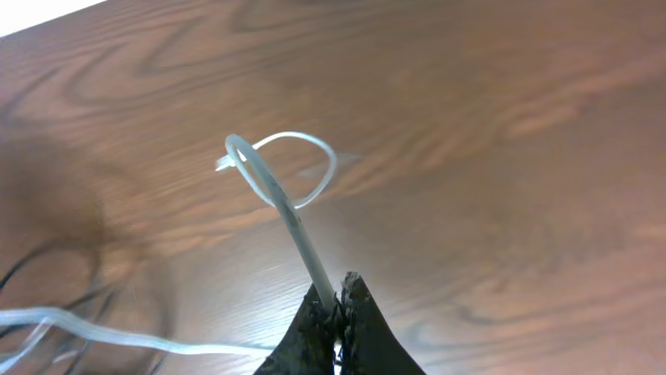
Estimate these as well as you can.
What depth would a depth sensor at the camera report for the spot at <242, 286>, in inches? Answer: 17.0
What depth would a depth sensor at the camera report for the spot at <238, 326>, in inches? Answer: 16.9
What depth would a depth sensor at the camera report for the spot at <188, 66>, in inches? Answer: 17.5
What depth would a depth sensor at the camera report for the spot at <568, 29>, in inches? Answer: 17.2
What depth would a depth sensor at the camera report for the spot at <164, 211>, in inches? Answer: 17.2
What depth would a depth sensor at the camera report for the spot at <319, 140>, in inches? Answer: 17.2
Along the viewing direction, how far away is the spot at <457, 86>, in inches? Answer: 17.2
